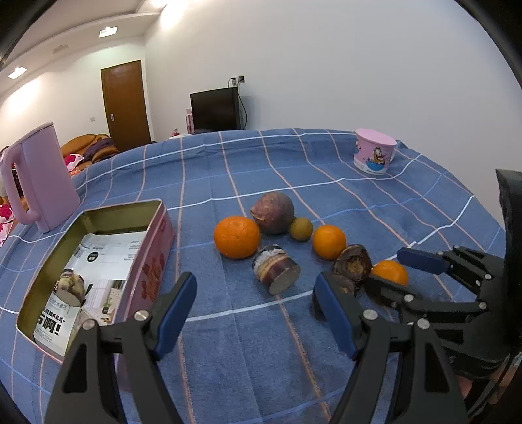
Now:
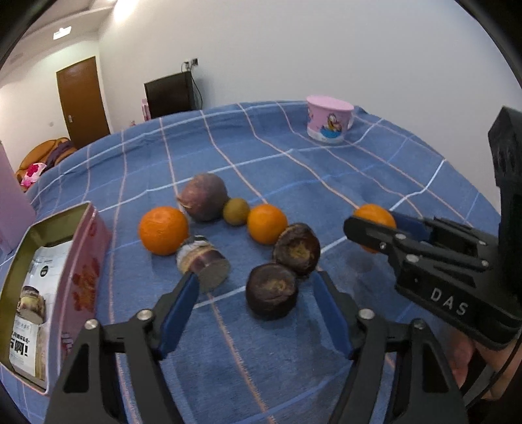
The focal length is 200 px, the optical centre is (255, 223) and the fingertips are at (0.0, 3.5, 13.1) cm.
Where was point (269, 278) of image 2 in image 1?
[334, 285]
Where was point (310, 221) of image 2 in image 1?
[360, 244]
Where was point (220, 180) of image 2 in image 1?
[290, 200]
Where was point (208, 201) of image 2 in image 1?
[281, 217]
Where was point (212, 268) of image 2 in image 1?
[287, 273]
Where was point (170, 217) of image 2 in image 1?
[247, 226]
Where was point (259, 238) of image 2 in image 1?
[323, 253]
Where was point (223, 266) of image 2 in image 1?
[295, 273]
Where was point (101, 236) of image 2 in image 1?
[168, 233]
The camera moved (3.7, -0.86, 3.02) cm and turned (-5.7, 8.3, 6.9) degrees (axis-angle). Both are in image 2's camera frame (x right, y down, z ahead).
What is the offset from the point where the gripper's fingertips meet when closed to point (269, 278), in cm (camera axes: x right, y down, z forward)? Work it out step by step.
Same point in image 1: (334, 285)
Lens distortion: too large to triangulate
Depth ≈ 12.7 cm
Right of the camera ≈ 0.9 cm
Down from the camera ≈ 3.7 cm
Offset = (right, down, depth) − fingertips = (0.9, 3.7, 12.7) − (0.0, 3.5, 13.1) = (0.9, 0.2, -0.4) cm
Between the fingers? yes
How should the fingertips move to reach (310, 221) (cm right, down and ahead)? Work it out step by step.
Same point in image 1: (360, 244)
Lens distortion: too large to triangulate
Depth ≈ 19.5 cm
Right of the camera = (x − centre x) × depth / focal length = (310 − 255) × 19.5 / 200 = 5.4 cm
Down from the camera = (y − centre y) × depth / focal length = (221 − 223) × 19.5 / 200 = -0.2 cm
Offset = (right, down, depth) − fingertips = (5.4, -0.2, 19.5) − (0.0, 3.5, 13.1) = (5.4, -3.7, 6.4) cm
Between the fingers? no
